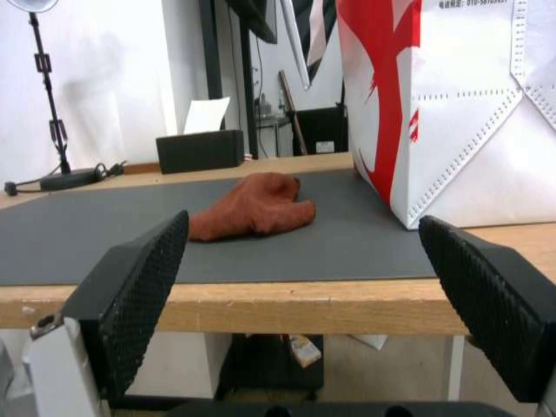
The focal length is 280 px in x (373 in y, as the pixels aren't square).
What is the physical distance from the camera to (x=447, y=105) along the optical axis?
26.5 centimetres

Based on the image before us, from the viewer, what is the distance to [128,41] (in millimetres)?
863

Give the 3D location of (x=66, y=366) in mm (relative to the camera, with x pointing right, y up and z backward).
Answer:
(-46, -25, -60)

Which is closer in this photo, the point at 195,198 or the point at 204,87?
the point at 195,198

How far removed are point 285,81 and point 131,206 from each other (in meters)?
2.438

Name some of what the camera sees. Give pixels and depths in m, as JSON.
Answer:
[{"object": "red-and-white takeout bag", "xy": [457, 110], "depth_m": 0.265}, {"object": "rust-brown towel", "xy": [255, 205], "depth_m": 0.305}]

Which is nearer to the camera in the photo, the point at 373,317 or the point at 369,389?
the point at 373,317

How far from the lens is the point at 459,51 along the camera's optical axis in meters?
0.255

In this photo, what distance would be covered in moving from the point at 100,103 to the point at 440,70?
3.320 feet

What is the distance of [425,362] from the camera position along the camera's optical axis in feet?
4.025

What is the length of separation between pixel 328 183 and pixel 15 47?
1.098 metres

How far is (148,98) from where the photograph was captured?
89.1cm

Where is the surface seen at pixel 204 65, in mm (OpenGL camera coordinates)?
(-290, 423, -1071)

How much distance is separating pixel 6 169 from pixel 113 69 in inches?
21.24

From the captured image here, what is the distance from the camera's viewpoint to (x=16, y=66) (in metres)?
0.928

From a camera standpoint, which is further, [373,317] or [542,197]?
[542,197]

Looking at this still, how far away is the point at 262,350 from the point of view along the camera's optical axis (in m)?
1.257

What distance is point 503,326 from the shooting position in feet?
0.260
